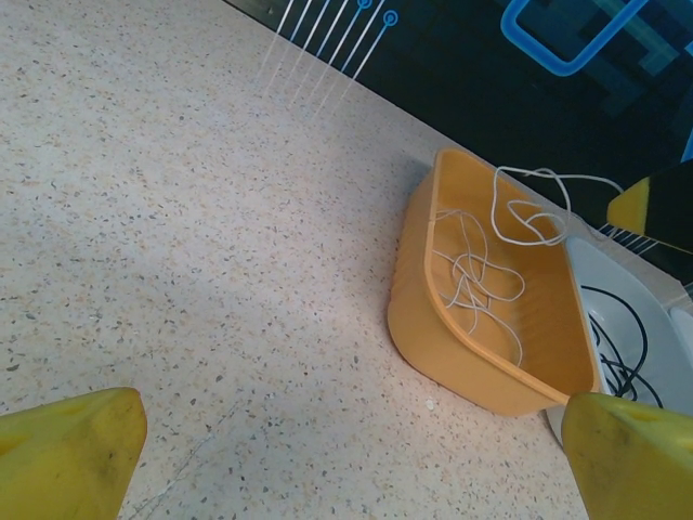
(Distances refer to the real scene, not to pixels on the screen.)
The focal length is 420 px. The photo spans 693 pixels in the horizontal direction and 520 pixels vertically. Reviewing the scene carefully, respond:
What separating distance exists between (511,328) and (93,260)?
34.5cm

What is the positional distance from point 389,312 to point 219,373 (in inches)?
5.19

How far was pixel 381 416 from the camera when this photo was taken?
270 millimetres

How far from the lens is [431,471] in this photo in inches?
10.43

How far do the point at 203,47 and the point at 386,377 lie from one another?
357 mm

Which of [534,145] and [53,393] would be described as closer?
[53,393]

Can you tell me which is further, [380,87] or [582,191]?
[582,191]

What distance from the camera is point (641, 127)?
1.938ft

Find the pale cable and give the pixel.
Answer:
(476, 271)

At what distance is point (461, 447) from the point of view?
289 mm

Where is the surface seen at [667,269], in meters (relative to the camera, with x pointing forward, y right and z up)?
(0.784, 0.604, -0.018)

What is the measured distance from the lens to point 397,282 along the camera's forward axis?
32.2cm

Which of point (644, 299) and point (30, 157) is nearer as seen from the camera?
point (30, 157)

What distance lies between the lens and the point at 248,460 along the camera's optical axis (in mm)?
212

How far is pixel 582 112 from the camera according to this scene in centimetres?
57.9

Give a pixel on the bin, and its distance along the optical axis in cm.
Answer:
[455, 358], 27.2 cm

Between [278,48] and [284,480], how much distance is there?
459 millimetres

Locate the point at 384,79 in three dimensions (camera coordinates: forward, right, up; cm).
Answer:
(55.6, 5.1, 23.8)

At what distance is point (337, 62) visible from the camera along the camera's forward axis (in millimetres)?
541
